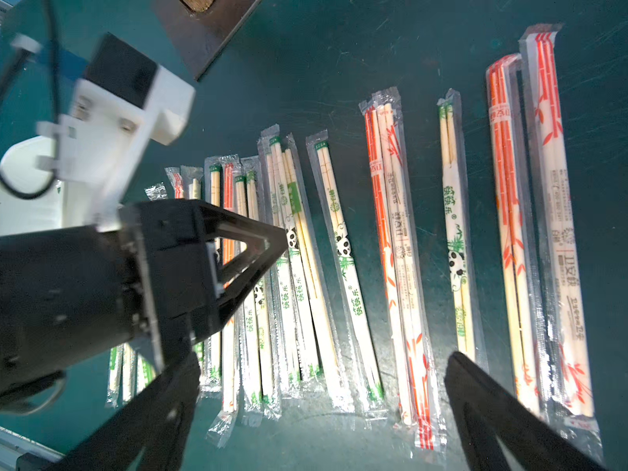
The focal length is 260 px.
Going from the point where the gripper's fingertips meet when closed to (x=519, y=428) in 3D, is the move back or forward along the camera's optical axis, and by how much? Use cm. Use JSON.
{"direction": "back", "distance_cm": 3.1}

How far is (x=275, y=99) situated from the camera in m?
0.262

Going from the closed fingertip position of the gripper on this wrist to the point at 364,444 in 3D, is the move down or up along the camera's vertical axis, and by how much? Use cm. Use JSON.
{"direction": "down", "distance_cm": 10.8}

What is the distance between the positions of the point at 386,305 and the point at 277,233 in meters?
0.103

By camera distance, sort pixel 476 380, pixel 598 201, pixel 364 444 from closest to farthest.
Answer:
pixel 476 380 < pixel 598 201 < pixel 364 444

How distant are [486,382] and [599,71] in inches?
8.46

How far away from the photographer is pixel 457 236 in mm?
194

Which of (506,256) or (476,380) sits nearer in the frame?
(476,380)

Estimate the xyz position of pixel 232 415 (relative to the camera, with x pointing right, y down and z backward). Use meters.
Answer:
(-0.079, 0.163, -0.264)

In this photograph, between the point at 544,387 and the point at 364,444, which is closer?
the point at 544,387

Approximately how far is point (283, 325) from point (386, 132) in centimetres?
18.2

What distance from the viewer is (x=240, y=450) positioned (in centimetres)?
26.0

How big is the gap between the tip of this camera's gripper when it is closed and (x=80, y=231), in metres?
0.122

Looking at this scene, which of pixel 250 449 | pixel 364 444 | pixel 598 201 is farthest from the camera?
pixel 250 449

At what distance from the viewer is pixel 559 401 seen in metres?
0.170

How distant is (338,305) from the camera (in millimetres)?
231

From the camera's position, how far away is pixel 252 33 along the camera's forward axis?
276 millimetres

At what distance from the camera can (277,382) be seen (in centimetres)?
24.7

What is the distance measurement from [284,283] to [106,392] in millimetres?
283

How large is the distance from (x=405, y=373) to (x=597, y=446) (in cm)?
11.2

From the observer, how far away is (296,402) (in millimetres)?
240

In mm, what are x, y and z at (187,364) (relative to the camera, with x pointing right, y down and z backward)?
(-43, 41, -92)

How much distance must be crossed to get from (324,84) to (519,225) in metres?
0.192

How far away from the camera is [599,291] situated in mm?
166

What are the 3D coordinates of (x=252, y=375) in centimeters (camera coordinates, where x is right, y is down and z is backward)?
(-5.8, 12.3, -25.8)

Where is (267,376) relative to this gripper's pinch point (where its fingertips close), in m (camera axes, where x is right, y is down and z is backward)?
(-0.045, 0.075, -0.154)

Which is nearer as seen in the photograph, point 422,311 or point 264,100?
point 422,311
